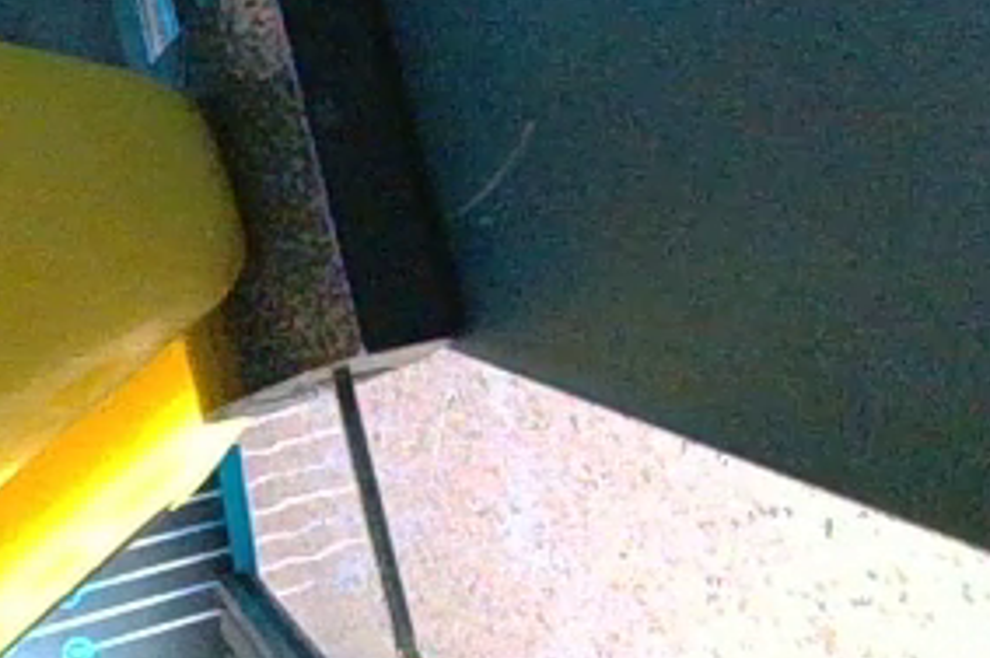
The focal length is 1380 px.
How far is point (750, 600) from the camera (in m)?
0.295
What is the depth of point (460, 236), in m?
0.096
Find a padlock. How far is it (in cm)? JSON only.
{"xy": [292, 75], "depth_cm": 9.5}
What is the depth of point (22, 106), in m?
0.087
